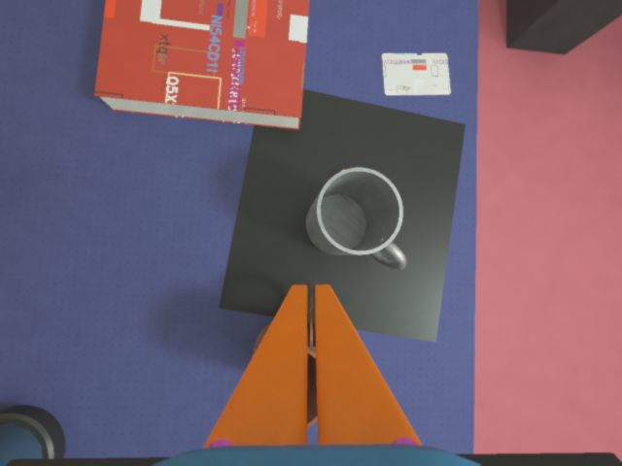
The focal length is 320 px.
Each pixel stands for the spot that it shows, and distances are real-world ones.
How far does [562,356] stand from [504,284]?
387 mm

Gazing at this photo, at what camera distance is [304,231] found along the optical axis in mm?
379

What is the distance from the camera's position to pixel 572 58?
1.45 metres

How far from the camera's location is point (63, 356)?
346 millimetres

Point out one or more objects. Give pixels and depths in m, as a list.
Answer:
- card (416, 74): 0.406 m
- book (205, 59): 0.347 m
- mug (358, 216): 0.382 m

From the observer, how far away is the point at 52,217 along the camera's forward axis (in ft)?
1.16

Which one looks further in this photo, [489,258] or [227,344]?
[489,258]

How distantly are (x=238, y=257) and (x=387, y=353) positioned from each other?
208 millimetres

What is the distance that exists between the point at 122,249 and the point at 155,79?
0.616 feet

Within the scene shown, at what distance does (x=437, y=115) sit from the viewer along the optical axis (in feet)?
1.33

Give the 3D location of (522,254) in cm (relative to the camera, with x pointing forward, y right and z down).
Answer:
(136.2, 89.6, 9.3)

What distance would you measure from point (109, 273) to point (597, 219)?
1.82m

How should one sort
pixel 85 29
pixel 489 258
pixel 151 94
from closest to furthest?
pixel 151 94
pixel 85 29
pixel 489 258

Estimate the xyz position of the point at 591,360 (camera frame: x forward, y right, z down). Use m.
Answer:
(1.359, 1.187, 0.541)

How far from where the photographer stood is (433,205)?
396 mm

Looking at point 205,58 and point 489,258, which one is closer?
point 205,58

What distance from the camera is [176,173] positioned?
37.0cm

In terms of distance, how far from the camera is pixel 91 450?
0.34m
